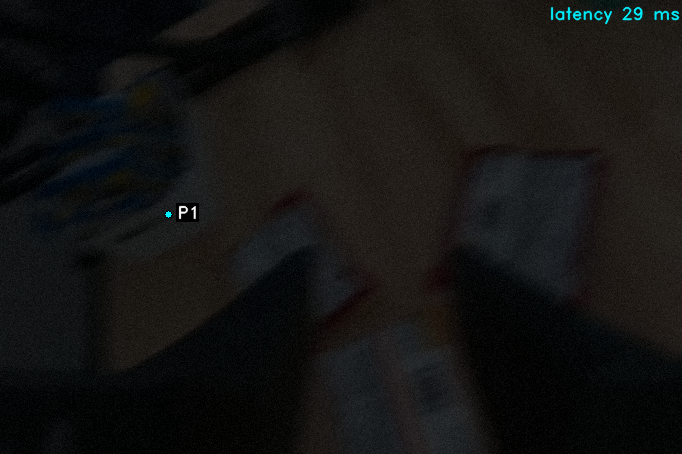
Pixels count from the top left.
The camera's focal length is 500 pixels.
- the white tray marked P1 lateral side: Left.
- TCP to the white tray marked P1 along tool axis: 358 mm.
